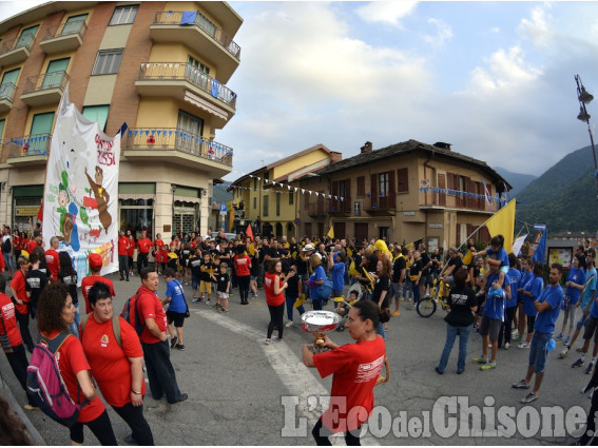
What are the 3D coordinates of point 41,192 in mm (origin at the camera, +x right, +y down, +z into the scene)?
(-13424, -1646, 18750)

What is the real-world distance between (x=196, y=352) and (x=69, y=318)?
373cm

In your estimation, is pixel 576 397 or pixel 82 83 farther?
pixel 82 83

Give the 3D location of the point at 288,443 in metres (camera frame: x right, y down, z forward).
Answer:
(-0.11, 2.29, 3.77)

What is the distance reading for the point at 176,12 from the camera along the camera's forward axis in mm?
17312

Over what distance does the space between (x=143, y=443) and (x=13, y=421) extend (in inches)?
54.2

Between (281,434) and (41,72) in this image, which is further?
(41,72)

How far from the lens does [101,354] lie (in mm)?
2967

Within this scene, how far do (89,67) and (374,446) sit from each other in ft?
69.5

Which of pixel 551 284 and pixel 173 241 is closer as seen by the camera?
pixel 551 284

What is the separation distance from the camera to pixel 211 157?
19598 millimetres

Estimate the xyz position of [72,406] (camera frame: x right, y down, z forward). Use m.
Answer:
(-1.67, 1.34, 2.64)

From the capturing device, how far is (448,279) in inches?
340

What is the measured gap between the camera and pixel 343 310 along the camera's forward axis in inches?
268

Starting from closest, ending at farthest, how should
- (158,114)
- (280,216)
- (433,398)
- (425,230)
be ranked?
(433,398) < (158,114) < (425,230) < (280,216)

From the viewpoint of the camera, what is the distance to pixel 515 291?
7.06m

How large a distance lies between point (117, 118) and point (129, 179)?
9.90ft

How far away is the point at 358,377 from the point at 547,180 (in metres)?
88.5

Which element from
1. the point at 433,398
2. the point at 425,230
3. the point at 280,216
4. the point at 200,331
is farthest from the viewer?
the point at 280,216

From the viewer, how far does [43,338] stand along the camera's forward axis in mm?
2791

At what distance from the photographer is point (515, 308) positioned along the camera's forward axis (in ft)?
23.2

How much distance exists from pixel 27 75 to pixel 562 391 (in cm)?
2611

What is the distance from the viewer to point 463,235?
2560cm
